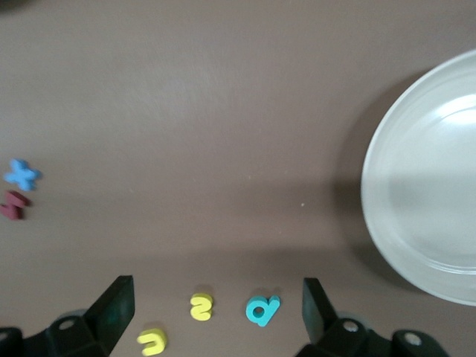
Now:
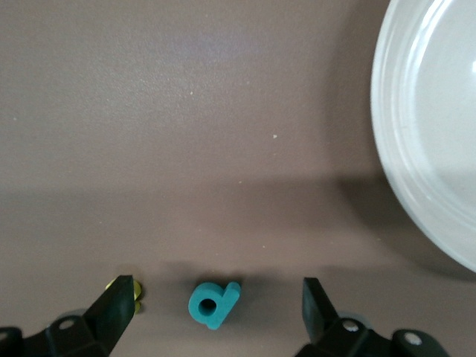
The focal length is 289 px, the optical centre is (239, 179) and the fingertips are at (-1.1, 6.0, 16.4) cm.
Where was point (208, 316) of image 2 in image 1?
[259, 318]
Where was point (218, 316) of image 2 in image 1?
[266, 318]
